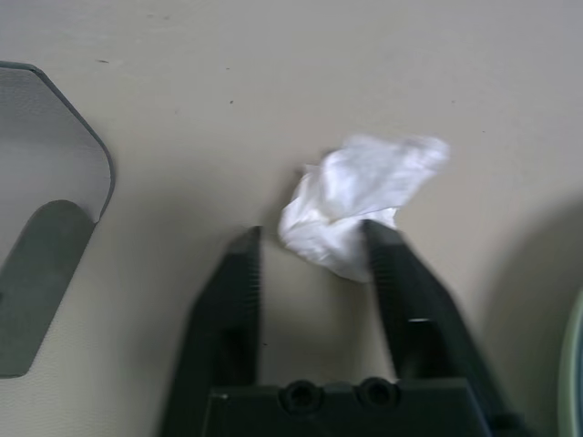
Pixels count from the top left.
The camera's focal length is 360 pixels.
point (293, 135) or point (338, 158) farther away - point (293, 135)
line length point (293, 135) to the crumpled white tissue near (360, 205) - 45 mm
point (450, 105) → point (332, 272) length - 90 mm
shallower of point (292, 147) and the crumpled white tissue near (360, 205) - the crumpled white tissue near (360, 205)
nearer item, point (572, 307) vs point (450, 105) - point (572, 307)
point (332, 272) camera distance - 116 mm
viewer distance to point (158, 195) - 129 mm
